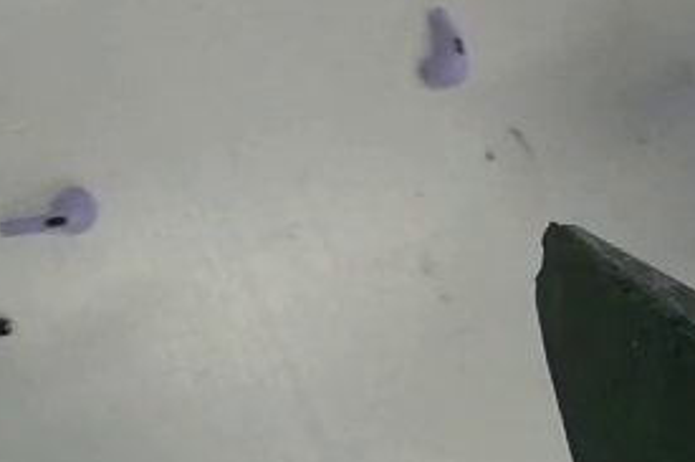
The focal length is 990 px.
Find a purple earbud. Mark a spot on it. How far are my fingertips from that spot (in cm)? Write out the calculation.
Where the fingertips would meet: pixel (244, 246), depth: about 14.9 cm
Purple earbud: pixel (441, 66), depth: about 39.5 cm
Ahead = object depth - fingertip depth = 39.5 - 14.9 = 24.6 cm
Right of the fingertips: about 7.8 cm
Down from the fingertips: about -4.1 cm
Distance = sqrt(ahead^2 + right^2 + down^2) = sqrt(24.6^2 + 7.8^2 + (-4.1)^2) = 26.1 cm
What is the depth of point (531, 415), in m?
0.383
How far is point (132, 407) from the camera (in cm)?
34.7
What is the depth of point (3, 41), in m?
0.361
